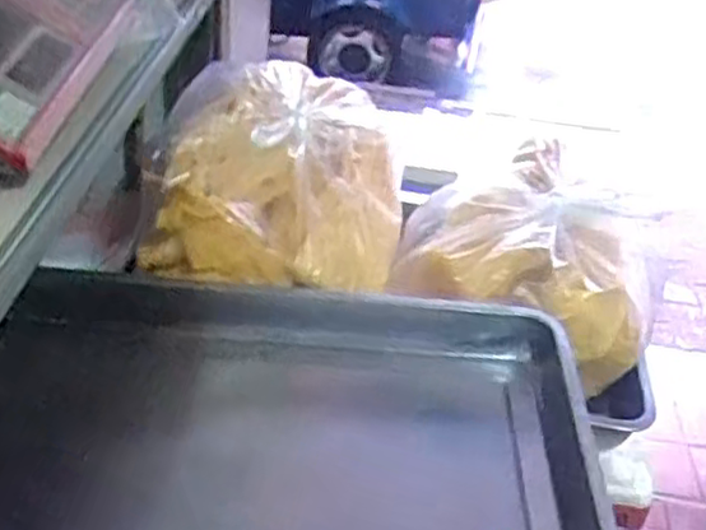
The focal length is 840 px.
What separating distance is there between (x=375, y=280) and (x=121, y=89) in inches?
13.44

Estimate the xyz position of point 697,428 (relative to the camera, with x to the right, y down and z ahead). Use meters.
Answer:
(0.719, 0.342, 1.728)

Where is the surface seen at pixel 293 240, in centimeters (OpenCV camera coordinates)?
(-5.9, -2.5, 84.3)

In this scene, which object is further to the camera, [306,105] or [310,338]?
[306,105]

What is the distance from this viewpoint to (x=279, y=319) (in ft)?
2.634

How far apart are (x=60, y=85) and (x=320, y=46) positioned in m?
2.350

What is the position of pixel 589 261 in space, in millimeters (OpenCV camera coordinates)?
(258, -3, 910)

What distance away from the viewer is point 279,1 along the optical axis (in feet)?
8.150

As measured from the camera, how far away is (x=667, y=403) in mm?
1809

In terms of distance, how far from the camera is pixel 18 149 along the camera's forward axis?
51.0 centimetres

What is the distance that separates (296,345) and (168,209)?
0.183 metres

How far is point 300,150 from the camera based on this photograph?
0.868m

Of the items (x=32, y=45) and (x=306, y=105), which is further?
(x=306, y=105)

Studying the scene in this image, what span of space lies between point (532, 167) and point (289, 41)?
187.2 centimetres

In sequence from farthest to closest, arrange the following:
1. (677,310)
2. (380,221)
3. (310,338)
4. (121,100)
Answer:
(677,310) → (380,221) → (310,338) → (121,100)

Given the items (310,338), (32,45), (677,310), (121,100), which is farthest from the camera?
(677,310)

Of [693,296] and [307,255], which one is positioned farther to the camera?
[693,296]

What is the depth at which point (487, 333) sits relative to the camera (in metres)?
0.820

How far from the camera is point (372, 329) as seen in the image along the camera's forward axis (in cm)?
81.6

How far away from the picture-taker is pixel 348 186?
885 mm

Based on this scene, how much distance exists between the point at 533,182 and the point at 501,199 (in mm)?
67

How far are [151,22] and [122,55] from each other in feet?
0.130

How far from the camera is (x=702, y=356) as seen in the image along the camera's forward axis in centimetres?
215.9
